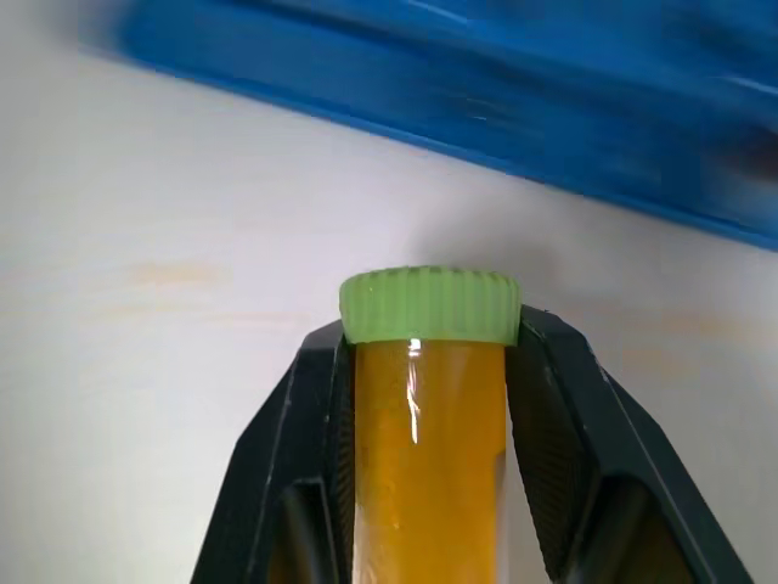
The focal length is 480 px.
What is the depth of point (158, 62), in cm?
15.1
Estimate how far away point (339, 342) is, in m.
0.082
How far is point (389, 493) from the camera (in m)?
0.081
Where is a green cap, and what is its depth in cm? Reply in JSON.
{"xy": [428, 303], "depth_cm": 7.8}
